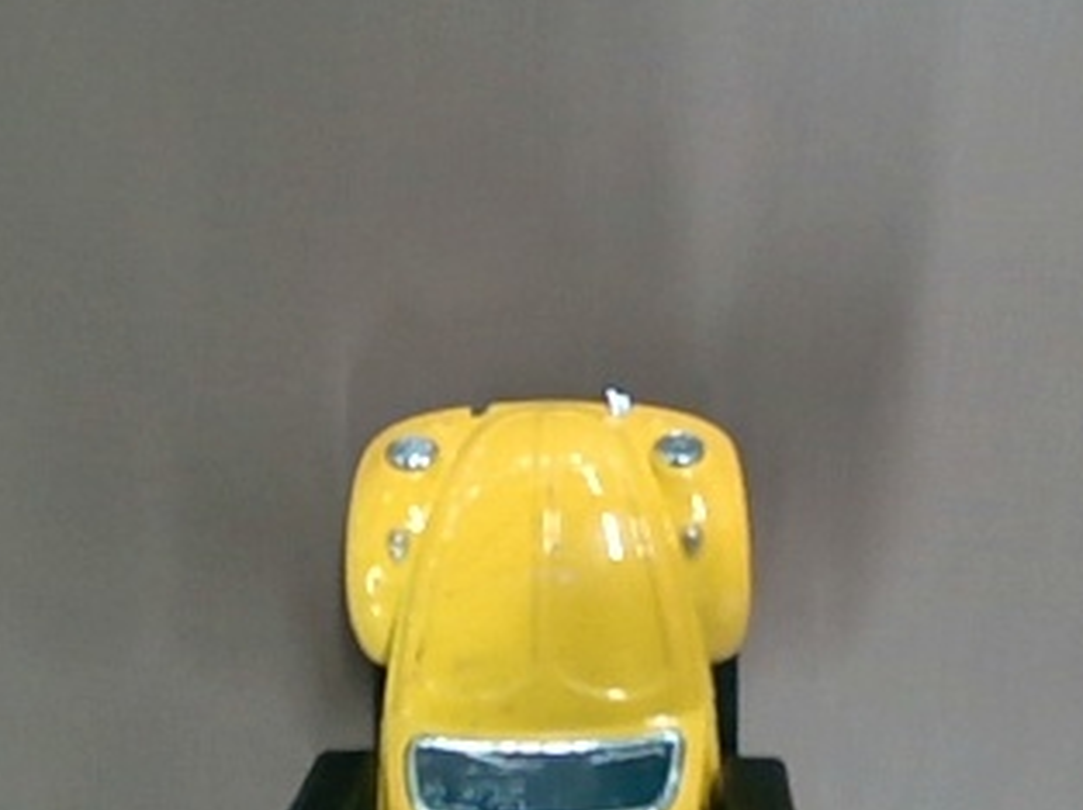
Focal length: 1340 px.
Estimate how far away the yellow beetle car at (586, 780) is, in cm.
14.5
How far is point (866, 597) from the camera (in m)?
0.174
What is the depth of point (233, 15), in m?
0.166
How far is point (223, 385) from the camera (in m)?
0.170
